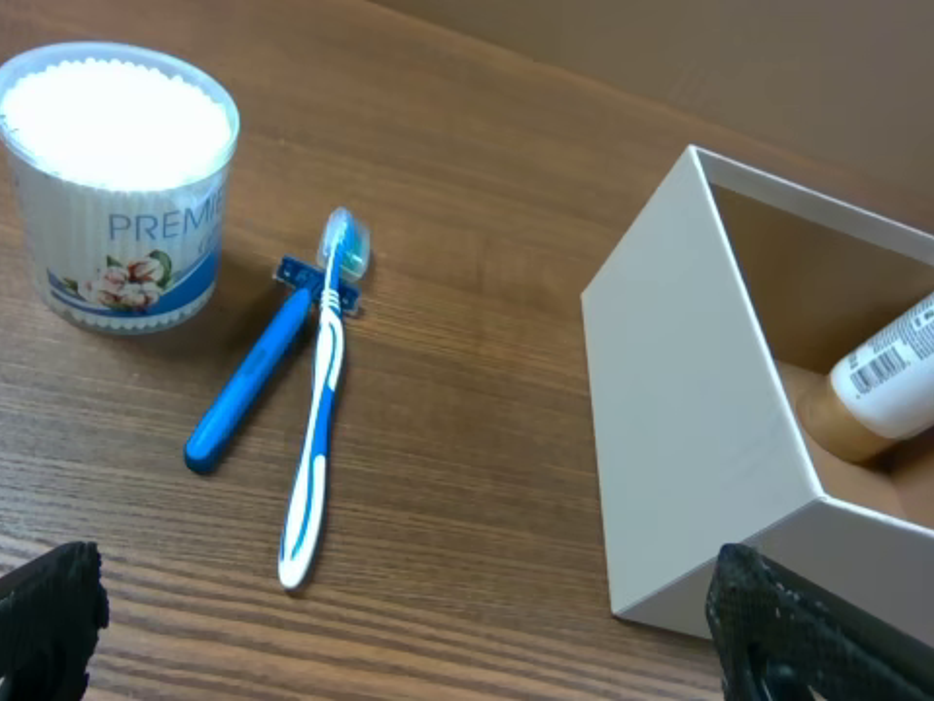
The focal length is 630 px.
With the camera turning rightward, would whatever is at the centre of the current view leave the shot earlier or later than the round white-lidded jar?
later

Is there more horizontal room between the container at (125, 244) and the left edge of the photo than between it and the right edge?
no

